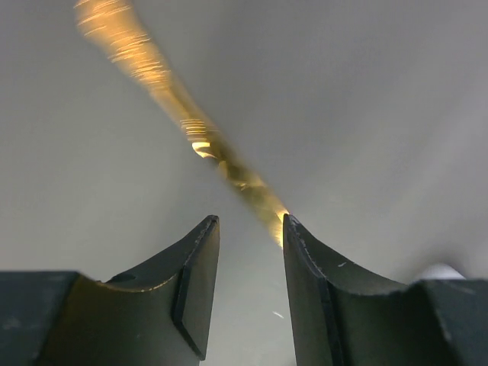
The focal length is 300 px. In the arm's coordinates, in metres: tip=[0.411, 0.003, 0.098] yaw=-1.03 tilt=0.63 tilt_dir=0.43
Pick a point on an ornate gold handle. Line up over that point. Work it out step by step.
Ornate gold handle: pixel (107, 22)
Where the gripper would land: (242, 183)
Error right in the image ~ -0.085 m
Error up in the image ~ 0.109 m
Image right, in the arm's axes = (cos(yaw), sin(yaw)) = (cos(-1.03), sin(-1.03)) = (0.515, -0.857)
Image up, in the arm's axes = (-sin(yaw), cos(yaw)) = (0.857, 0.515)
Move = error right * image right + error up * image up = -0.085 * (0.515, -0.857) + 0.109 * (0.857, 0.515) = (0.050, 0.129) m
Goal = tip + move = (0.411, 0.003) + (0.050, 0.129) = (0.461, 0.132) m
Distance to move = sqrt(0.050**2 + 0.129**2) = 0.138 m
Lined up already (within 0.02 m)? 0.138 >= 0.02, so no
